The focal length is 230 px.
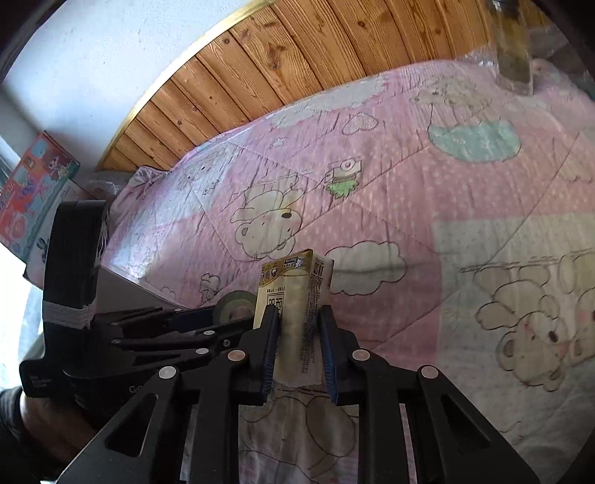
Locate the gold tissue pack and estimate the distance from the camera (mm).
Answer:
(294,298), 119 mm

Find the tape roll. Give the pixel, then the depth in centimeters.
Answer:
(234, 305), 16.9 centimeters

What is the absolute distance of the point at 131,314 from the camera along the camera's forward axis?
151mm

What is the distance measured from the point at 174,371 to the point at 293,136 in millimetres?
328

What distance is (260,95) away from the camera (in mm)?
391

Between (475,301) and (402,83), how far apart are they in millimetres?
331

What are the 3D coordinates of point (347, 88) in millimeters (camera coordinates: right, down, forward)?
(88, -286, 318)

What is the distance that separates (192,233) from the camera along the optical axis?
0.315 metres

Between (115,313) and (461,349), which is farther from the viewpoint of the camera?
(115,313)

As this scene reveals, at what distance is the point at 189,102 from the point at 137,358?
21.39 inches

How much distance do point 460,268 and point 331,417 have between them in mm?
128

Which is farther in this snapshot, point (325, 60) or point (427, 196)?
point (325, 60)

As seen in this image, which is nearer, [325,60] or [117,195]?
[325,60]

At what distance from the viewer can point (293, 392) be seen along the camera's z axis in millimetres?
139

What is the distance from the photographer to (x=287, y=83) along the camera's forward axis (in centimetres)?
36.2

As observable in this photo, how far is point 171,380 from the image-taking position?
61mm

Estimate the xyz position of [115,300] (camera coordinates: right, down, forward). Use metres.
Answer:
(-0.166, 0.044, 0.157)

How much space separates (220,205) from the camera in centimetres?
31.1

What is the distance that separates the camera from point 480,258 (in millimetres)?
117
